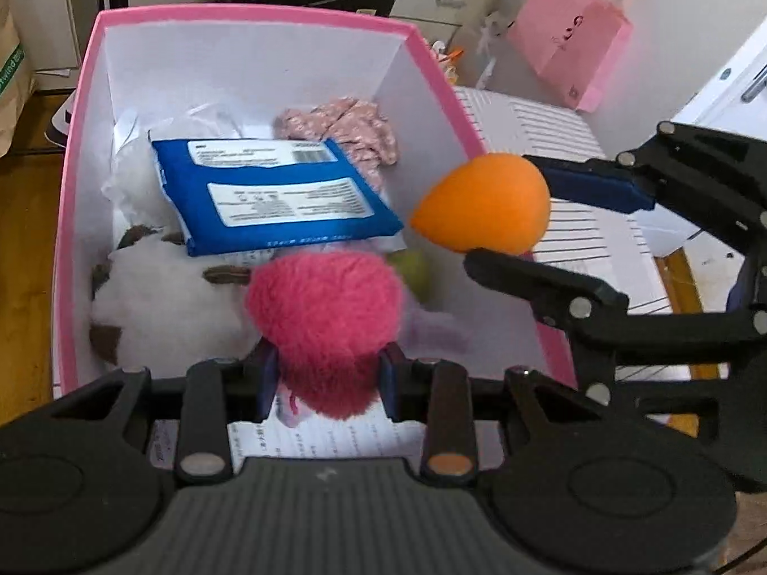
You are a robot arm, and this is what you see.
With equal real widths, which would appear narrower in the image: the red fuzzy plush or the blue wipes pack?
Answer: the blue wipes pack
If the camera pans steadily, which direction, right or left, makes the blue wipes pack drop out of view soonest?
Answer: right
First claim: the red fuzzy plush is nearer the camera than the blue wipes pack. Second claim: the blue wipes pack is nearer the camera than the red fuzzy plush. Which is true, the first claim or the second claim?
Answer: the first claim
